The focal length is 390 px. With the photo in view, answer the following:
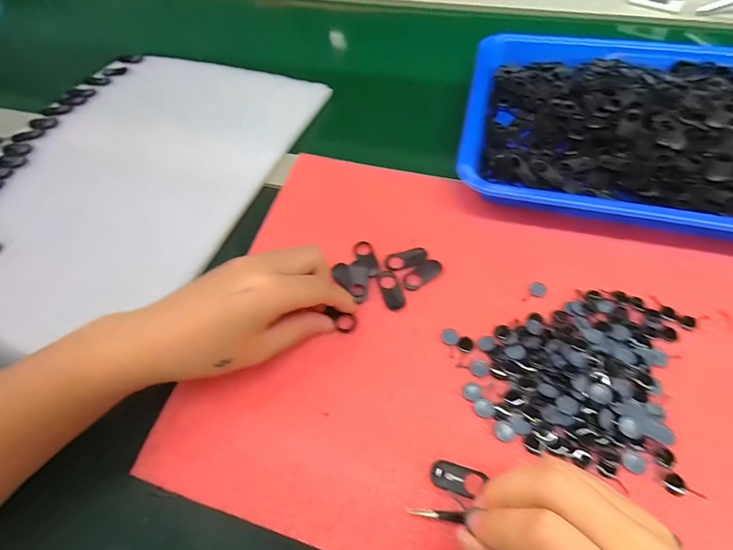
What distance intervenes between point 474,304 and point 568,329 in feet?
0.193

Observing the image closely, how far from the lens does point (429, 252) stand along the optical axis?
0.919 feet

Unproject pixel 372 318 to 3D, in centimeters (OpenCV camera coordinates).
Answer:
(0.4, 2.9, 25.7)

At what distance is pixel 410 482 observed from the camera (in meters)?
0.208

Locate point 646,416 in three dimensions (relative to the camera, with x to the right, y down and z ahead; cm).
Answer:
(15.6, 7.8, 21.4)

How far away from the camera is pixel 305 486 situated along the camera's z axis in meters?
0.211

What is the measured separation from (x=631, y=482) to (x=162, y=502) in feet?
0.848

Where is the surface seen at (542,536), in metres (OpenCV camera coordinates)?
(0.059, 0.088, 0.130)

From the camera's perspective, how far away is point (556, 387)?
8.80 inches

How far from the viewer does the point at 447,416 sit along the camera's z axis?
22.4 centimetres

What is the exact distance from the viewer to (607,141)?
31.3 cm

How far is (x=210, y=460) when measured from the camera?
221 millimetres

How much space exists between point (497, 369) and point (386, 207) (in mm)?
148

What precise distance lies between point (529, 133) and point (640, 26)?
29.5 centimetres

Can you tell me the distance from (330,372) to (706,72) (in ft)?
1.494

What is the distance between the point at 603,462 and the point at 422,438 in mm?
96

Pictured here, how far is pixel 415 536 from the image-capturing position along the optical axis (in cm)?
19.5

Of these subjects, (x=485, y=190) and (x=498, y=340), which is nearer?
(x=498, y=340)

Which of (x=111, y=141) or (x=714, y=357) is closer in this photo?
(x=714, y=357)

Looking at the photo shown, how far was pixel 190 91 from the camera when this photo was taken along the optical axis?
57.5cm

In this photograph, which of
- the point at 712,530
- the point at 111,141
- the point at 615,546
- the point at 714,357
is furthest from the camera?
the point at 111,141

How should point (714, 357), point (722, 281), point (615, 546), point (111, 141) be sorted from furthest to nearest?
point (111, 141)
point (722, 281)
point (714, 357)
point (615, 546)

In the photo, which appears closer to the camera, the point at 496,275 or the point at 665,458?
the point at 665,458
